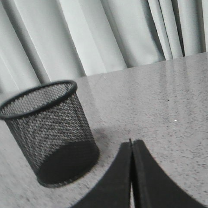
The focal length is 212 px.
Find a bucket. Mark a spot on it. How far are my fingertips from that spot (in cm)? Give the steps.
Where the fingertips would meet: pixel (134, 157), depth ≈ 11.7 cm
Bucket: pixel (47, 130), depth ≈ 21.9 cm
Ahead = object depth − fingertip depth = 21.9 − 11.7 = 10.2 cm
Right of the fingertips ≈ -8.9 cm
Down from the fingertips ≈ 0.0 cm
Straight-line distance = √(ahead² + right² + down²) = √(10.2² + (-8.9)² + 0.0²) = 13.5 cm
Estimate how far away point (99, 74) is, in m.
0.62
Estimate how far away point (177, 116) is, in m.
0.31
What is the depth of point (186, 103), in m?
0.34
